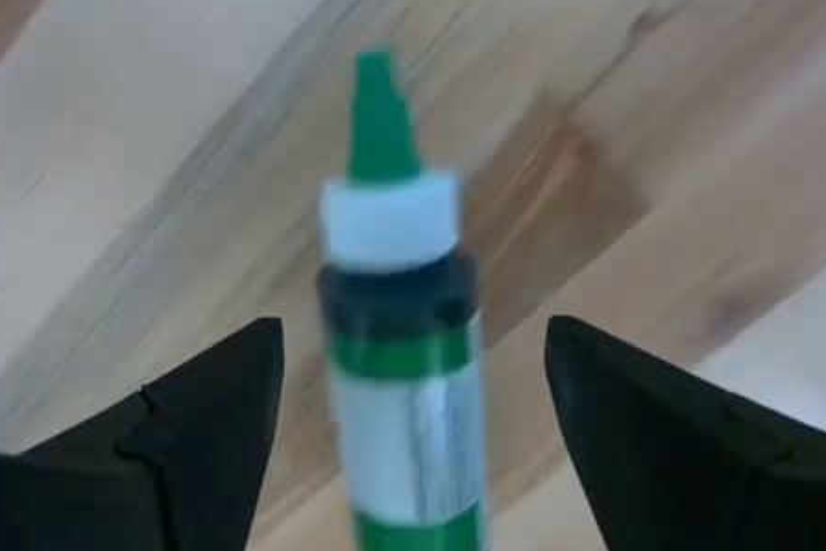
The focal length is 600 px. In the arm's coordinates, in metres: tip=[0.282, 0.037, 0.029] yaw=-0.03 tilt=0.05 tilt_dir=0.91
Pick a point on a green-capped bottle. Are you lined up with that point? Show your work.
Green-capped bottle: pixel (400, 294)
Spot straight below the gripper: (414, 325)
Gap right in the picture ≈ -0.002 m
Gap up in the picture ≈ 0.006 m
Picture right, in the arm's axes = (cos(yaw), sin(yaw)) = (cos(-0.03), sin(-0.03)) = (1.000, -0.030)
Picture up, in the arm's axes = (-sin(yaw), cos(yaw)) = (0.030, 1.000)
Move = gap right * picture right + gap up * picture up = -0.002 * (1.000, -0.030) + 0.006 * (0.030, 1.000) = (-0.002, 0.006) m
Goal = tip + move = (0.282, 0.037) + (-0.002, 0.006) = (0.280, 0.043) m
Distance to move = sqrt((-0.002)^2 + 0.006^2) = 0.006 m
Lined up (within 0.02 m)? 0.006 < 0.02, so yes
